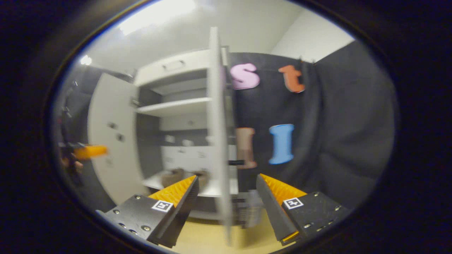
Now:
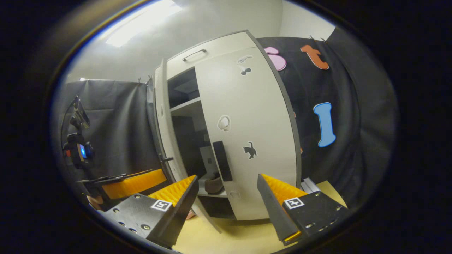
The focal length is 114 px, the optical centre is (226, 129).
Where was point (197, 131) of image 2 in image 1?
[162, 131]
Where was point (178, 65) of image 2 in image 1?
[157, 70]
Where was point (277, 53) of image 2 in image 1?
[253, 70]
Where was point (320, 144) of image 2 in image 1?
[271, 162]
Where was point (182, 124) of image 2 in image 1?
[149, 122]
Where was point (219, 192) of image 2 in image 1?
hidden
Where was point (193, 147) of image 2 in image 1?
[154, 145]
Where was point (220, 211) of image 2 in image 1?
hidden
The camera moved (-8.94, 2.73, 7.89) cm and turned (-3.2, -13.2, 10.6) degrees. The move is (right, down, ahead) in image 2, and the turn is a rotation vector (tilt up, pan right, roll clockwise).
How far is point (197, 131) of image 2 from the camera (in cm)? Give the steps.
Same point in image 1: (162, 131)
Lens distortion: too large to triangulate
Estimated depth: about 73.1 cm
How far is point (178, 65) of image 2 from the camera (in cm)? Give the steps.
Same point in image 1: (157, 70)
Lens distortion: too large to triangulate
Estimated depth: about 43.0 cm
